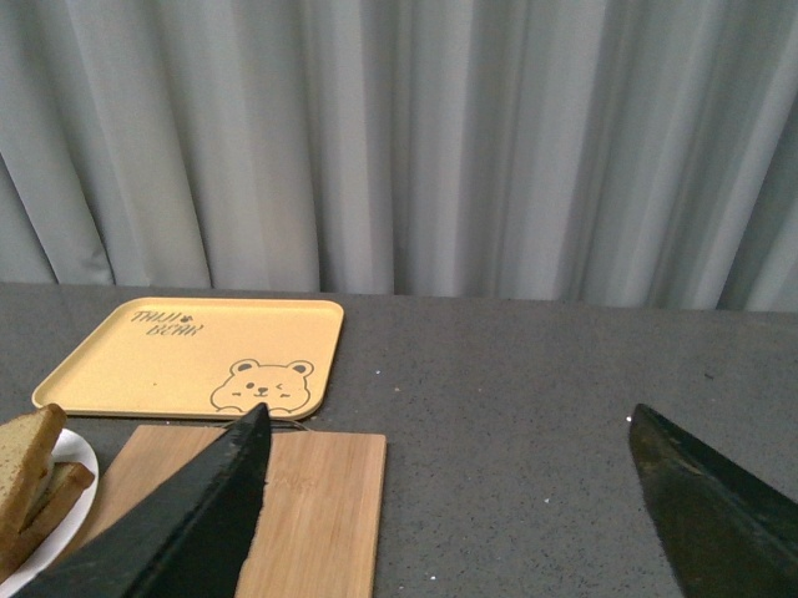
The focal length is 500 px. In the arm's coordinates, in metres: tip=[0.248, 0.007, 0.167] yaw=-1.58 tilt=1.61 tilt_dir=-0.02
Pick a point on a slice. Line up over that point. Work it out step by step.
Slice: pixel (70, 479)
Where the gripper would land: below the picture
Error right in the picture ≈ -0.273 m
Error up in the picture ≈ 0.200 m
Picture right, in the arm's axes = (cos(yaw), sin(yaw)) = (cos(-1.58), sin(-1.58)) = (-0.009, -1.000)
Picture up, in the arm's axes = (-sin(yaw), cos(yaw)) = (1.000, -0.009)
Move = error right * picture right + error up * picture up = -0.273 * (-0.009, -1.000) + 0.200 * (1.000, -0.009) = (0.202, 0.271) m
Target = tip + move = (0.248, 0.007) + (0.202, 0.271) = (0.450, 0.278) m
Distance to move = sqrt(0.202^2 + 0.271^2) = 0.338 m
Lined up already (within 0.02 m)? 0.338 >= 0.02, so no
